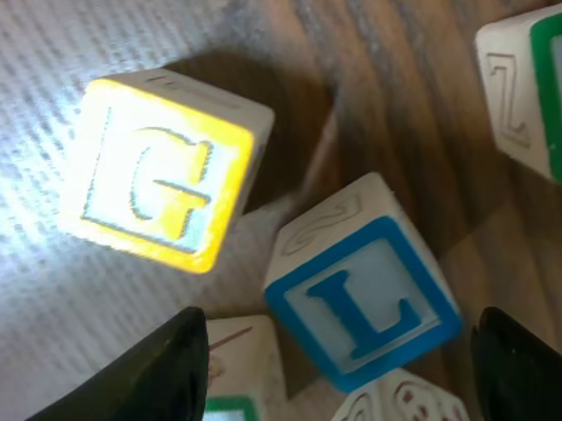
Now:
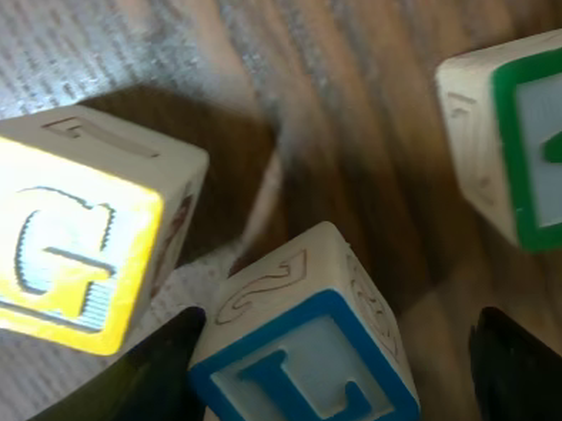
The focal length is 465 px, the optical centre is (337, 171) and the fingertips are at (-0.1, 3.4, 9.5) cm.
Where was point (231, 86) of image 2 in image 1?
[295, 51]
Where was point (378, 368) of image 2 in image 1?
[426, 286]
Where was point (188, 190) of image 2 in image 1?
[263, 139]
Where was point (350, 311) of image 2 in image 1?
[403, 235]
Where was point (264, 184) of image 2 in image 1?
[322, 139]
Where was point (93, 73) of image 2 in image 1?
[175, 41]
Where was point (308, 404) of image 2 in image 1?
[366, 319]
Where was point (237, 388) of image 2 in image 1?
[305, 304]
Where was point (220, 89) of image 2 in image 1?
[285, 54]
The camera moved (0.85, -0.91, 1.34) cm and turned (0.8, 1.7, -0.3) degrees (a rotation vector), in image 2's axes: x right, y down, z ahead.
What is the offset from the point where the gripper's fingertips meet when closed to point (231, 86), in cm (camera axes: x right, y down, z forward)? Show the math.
Match in image 1: (295, 51)
Lens distortion: small
Corrected for the turn = (295, 51) rotated by (-0.8, -1.7, 0.3) degrees = (282, 57)
Parallax in x = 282 - 231 = 51 px
Pixels from centre = 282 - 337 = -55 px
Depth = (focal length * move right - pixels from centre * move ahead) / parallax = (465 * 0.85 - (-55) * 1.34) / 51 = (395.25 - (-73.7)) / 51 = 468.95 / 51 = 9.2 cm
Right of the camera = (x - centre x) * depth / focal length = (231 - 337) * 9.2 / 465 = -2.1 cm
Down from the camera = (y - centre y) * depth / focal length = (86 - 171) * 9.2 / 465 = -1.7 cm
From the fingertips = (right, down, depth) - fingertips = (-2.1, -1.7, 9.2) - (-0.1, 3.4, 9.5) = (-2.0, -5.1, -0.3) cm
Would the fingertips close on that exact spot? no
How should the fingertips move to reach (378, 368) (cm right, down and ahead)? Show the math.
Match in image 1: (426, 286)
Lens distortion: small
Corrected for the turn = (426, 286) rotated by (-0.8, -1.7, 0.3) degrees = (411, 293)
Parallax in y = 293 - 368 = -75 px
Pixels from centre = 293 - 171 = 122 px
Depth = (focal length * move down - pixels from centre * move ahead) / parallax = (465 * (-0.91) - 122 * 1.34) / (-75) = (-423.15 - 163.48) / (-75) = -586.63 / (-75) = 7.8 cm
Right of the camera = (x - centre x) * depth / focal length = (378 - 337) * 7.8 / 465 = 0.7 cm
Down from the camera = (y - centre y) * depth / focal length = (368 - 171) * 7.8 / 465 = 3.3 cm
From the fingertips = (right, down, depth) - fingertips = (0.7, 3.3, 7.8) - (-0.1, 3.4, 9.5) = (0.8, -0.1, -1.7) cm
Would the fingertips close on that exact spot? yes
